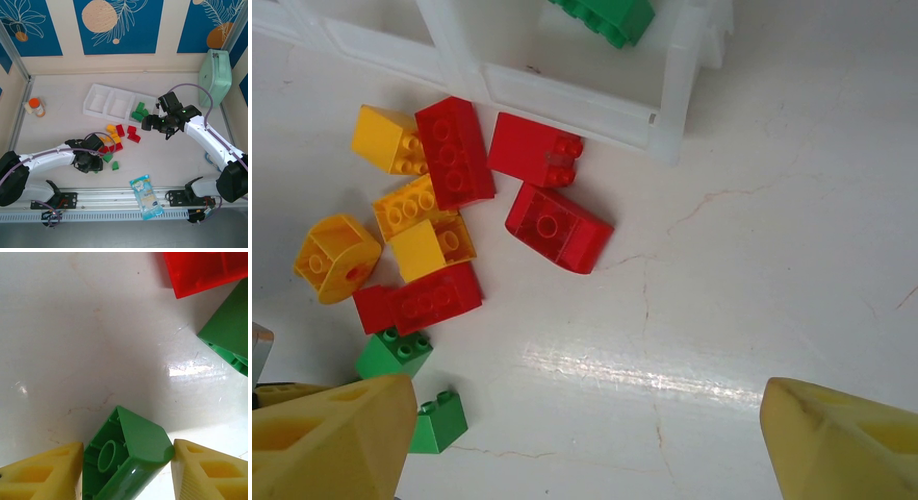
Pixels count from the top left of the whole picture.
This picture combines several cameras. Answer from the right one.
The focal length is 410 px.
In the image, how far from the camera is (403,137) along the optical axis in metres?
0.25

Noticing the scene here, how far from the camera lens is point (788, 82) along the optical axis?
197mm

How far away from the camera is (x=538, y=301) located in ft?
0.88

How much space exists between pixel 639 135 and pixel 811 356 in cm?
14.3

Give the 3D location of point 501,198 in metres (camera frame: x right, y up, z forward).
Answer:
(-0.052, 0.034, 0.266)

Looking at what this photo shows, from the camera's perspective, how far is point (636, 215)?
234mm

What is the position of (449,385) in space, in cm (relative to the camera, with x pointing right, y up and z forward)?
(-10.1, -10.2, 30.7)

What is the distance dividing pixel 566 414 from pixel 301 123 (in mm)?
309

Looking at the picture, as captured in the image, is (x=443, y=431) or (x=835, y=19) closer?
(x=835, y=19)

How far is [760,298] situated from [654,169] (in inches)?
3.53

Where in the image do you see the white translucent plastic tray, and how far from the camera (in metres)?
(564, 99), 0.197 metres

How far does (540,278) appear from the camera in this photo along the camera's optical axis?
26.4cm

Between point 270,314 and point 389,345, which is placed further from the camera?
point 270,314

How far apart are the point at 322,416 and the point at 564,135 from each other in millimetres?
178

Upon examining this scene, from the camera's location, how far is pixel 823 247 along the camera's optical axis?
0.20 meters

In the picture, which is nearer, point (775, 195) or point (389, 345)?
point (775, 195)

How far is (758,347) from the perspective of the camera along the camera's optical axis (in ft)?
0.72

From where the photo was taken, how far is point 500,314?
0.28 meters
